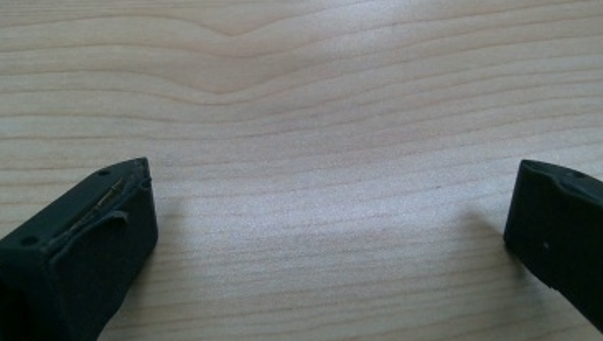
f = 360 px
Prompt: Tell me if point x=488, y=216 is farther away than point x=119, y=206.
Response: Yes.

Prompt: Which is the closer of the two, point x=404, y=331 or point x=51, y=98?
Response: Point x=404, y=331.

Prompt: Do you think point x=180, y=234 or point x=547, y=15 is closer to the camera?
Response: Point x=180, y=234.

Prompt: How much distance separates the camera from point x=303, y=308 (mm)?
Response: 94 millimetres.

Prompt: How far apart are point x=488, y=216 and point x=119, y=206 in real space, point to point (mm)?
Response: 97 millimetres.

